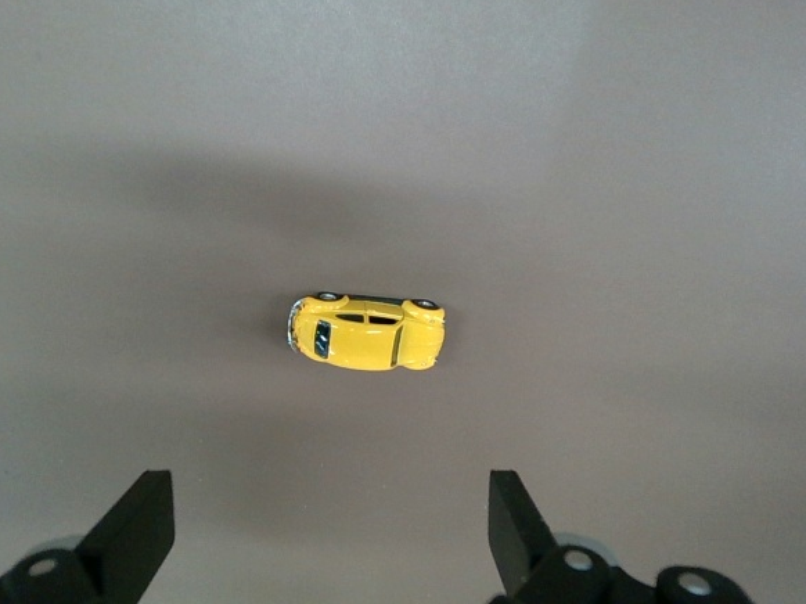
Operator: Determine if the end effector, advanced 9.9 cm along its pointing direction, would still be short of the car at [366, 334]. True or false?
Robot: True
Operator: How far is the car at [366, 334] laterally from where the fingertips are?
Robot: 0.9 cm right
